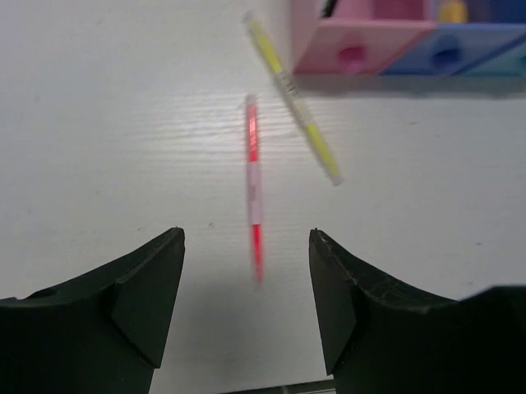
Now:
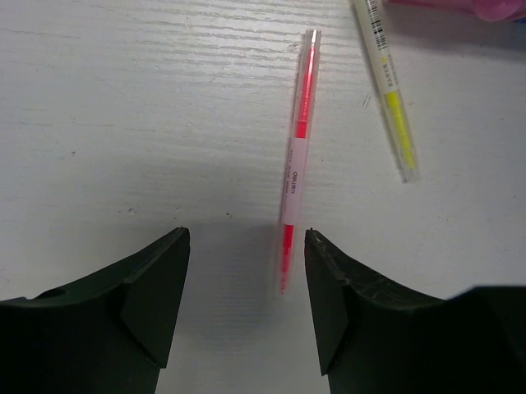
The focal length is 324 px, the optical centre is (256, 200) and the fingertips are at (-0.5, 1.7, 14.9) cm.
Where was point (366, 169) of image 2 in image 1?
[305, 179]
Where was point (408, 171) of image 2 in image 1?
[335, 178]
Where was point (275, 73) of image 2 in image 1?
[230, 124]
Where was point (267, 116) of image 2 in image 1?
[229, 151]
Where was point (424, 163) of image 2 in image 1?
[345, 171]
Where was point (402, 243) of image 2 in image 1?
[344, 231]
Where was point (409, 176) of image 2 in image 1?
[336, 181]
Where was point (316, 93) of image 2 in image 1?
[260, 133]
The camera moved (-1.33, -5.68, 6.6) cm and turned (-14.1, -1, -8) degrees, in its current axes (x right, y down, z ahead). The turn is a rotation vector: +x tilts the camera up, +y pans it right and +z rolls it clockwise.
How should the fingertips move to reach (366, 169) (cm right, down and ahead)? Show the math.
Same point in image 1: (305, 179)
Lens distortion: small
With the camera's turn undone = (305, 179) rotated by (14.1, 1, 8) degrees = (321, 104)
Parallax in y = 104 − 169 = -65 px
Pixels from centre = 104 − 200 = -96 px
Depth = (focal length × move down − pixels from centre × move ahead) ÷ parallax = (324 × (-5.68) − (-96) × 6.6) ÷ (-65) = (-1840.32 − (-633.6)) ÷ (-65) = -1206.72 ÷ (-65) = 18.6 cm
Right of the camera = (x − centre x) × depth ÷ focal length = (366 − 256) × 18.6 ÷ 324 = 6.3 cm
Down from the camera = (y − centre y) × depth ÷ focal length = (169 − 200) × 18.6 ÷ 324 = -1.8 cm
From the fingertips = (right, down, depth) − fingertips = (6.3, -1.8, 18.6) − (-0.5, 1.7, 14.9) = (6.8, -3.5, 3.7) cm
Would closing now pinch that exact spot? no
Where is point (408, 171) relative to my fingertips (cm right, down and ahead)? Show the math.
Same point in image 1: (335, 178)
Lens distortion: small
With the camera's turn undone = (335, 178) rotated by (14.1, 1, 8) degrees = (353, 107)
Parallax in y = 107 − 171 = -64 px
Pixels from centre = 107 − 200 = -93 px
Depth = (focal length × move down − pixels from centre × move ahead) ÷ parallax = (324 × (-5.68) − (-93) × 6.6) ÷ (-64) = (-1840.32 − (-613.8)) ÷ (-64) = -1226.52 ÷ (-64) = 19.2 cm
Right of the camera = (x − centre x) × depth ÷ focal length = (408 − 256) × 19.2 ÷ 324 = 9.0 cm
Down from the camera = (y − centre y) × depth ÷ focal length = (171 − 200) × 19.2 ÷ 324 = -1.7 cm
From the fingertips = (right, down, depth) − fingertips = (9.0, -1.7, 19.2) − (-0.5, 1.7, 14.9) = (9.5, -3.4, 4.3) cm
Would closing now pinch that exact spot? no
